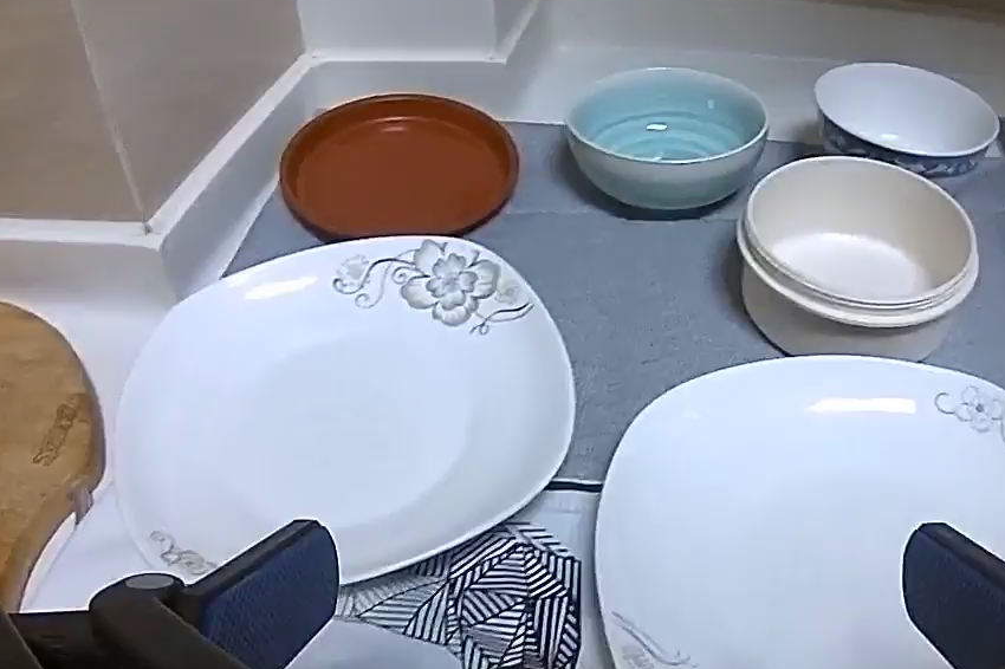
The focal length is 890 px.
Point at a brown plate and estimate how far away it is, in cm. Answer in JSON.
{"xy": [380, 166], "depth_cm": 53.3}
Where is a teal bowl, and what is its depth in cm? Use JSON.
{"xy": [642, 117], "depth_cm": 54.9}
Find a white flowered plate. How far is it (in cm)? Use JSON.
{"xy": [387, 389], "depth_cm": 40.4}
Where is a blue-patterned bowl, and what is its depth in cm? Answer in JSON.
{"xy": [892, 112], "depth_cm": 54.1}
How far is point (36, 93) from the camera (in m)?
0.375
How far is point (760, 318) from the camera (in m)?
0.427
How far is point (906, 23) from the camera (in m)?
0.652
